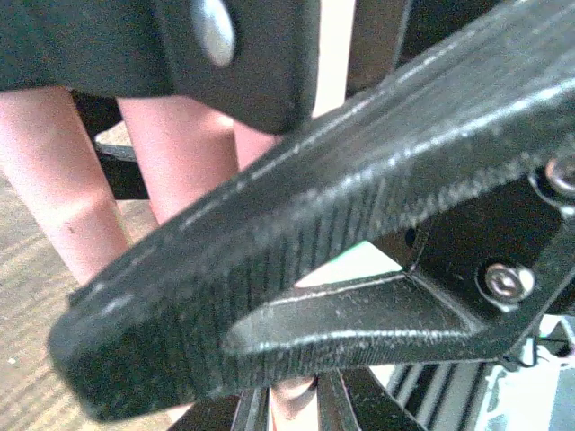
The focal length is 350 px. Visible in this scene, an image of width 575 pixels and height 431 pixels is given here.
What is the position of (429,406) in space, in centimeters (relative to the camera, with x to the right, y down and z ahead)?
(13.9, 18.8, 34.8)

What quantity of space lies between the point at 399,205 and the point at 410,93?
0.011 meters

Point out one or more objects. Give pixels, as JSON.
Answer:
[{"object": "pink legs", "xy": [82, 206]}]

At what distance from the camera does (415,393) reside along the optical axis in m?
0.351

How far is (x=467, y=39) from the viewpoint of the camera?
39 mm

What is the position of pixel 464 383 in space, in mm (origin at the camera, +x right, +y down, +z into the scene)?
(188, 178, 376)

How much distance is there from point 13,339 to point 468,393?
42.6 centimetres

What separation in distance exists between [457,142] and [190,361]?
34 millimetres

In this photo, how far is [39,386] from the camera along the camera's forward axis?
0.259 meters

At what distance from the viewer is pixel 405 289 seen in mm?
64

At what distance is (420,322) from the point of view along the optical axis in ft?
0.191

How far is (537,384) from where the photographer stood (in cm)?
40.4

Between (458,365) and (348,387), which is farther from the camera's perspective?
(458,365)

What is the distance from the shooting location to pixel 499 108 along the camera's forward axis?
0.107ft

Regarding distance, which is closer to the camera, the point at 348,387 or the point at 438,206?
the point at 438,206

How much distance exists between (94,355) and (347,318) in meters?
0.034

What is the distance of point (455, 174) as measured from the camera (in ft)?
0.111
